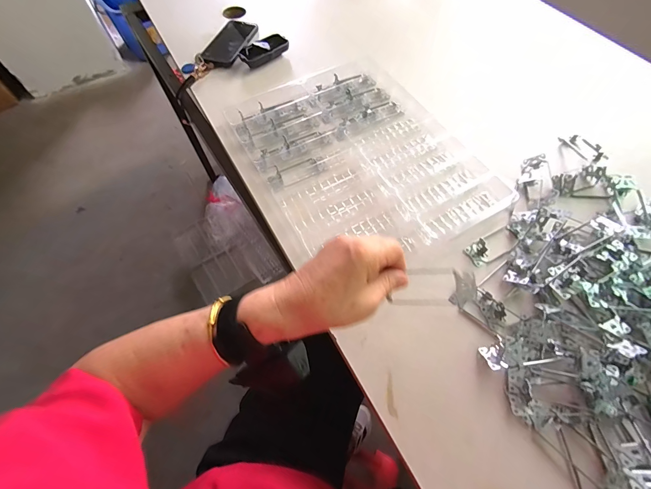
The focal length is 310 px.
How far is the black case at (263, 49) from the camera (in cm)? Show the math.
Edge pixels: (242, 61), (287, 39)
True span across the view ≈ 10.9 cm
Span in pixels = √((287 − 242)² + (61 − 39)²) = 50 px
Distance from the camera = focal length × true span / span in pixels = 310 × 10.9 / 50 = 67.6 cm
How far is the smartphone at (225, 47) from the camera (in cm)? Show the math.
Edge pixels: (253, 24), (215, 67)
True span across the view ≈ 13.4 cm
Span in pixels = √((253 − 215)² + (67 − 24)²) = 57 px
Distance from the camera = focal length × true span / span in pixels = 310 × 13.4 / 57 = 72.9 cm
